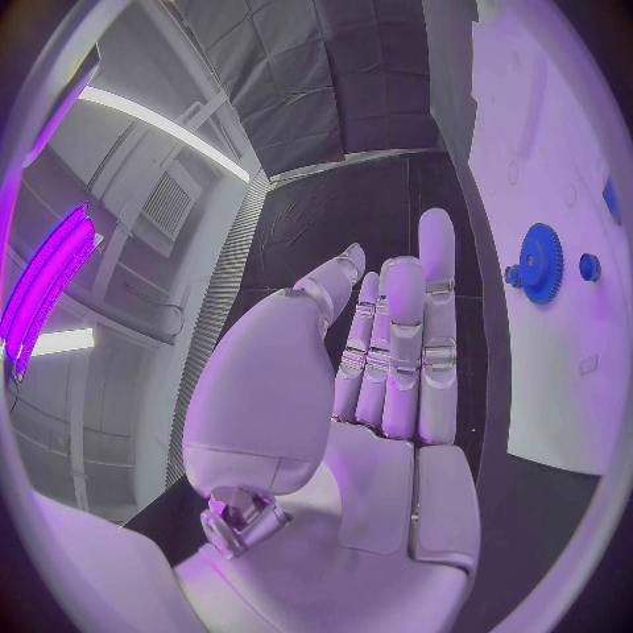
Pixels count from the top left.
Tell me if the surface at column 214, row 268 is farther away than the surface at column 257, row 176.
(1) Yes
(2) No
(2) No

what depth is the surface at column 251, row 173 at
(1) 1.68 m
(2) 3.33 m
(1) 1.68 m

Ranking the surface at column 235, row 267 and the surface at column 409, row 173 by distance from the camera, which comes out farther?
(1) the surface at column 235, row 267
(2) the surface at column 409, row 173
(1) the surface at column 235, row 267

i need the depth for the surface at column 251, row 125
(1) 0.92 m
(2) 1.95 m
(1) 0.92 m

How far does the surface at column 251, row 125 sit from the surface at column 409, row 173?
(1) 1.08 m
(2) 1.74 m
(1) 1.08 m

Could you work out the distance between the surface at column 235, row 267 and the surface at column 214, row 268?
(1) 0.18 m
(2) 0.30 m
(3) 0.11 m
(2) 0.30 m

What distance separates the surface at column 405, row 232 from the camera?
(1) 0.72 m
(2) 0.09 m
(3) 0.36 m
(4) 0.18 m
(1) 0.72 m

